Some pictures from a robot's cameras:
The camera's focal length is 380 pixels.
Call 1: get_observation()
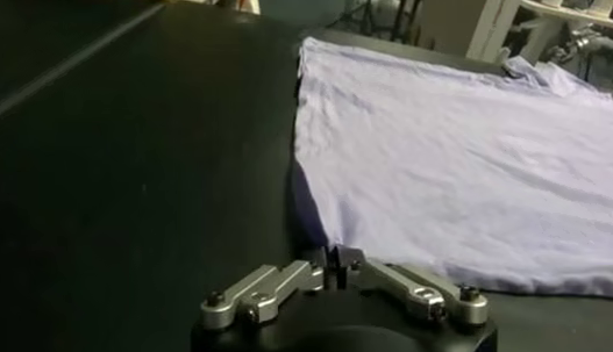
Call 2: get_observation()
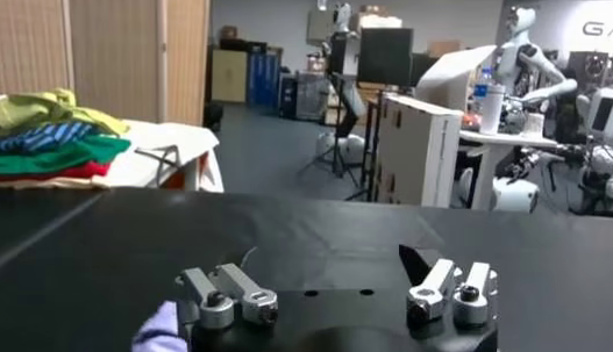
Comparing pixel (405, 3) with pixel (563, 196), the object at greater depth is pixel (405, 3).
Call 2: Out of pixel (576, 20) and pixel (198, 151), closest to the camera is pixel (198, 151).
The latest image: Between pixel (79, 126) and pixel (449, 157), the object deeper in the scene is pixel (449, 157).
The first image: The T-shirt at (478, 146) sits 39 cm from the camera.
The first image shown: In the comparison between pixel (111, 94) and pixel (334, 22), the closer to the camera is pixel (111, 94).
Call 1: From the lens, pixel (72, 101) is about 33 cm away.
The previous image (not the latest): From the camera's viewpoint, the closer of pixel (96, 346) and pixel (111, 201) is pixel (96, 346).
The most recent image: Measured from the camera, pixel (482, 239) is 56 cm away.
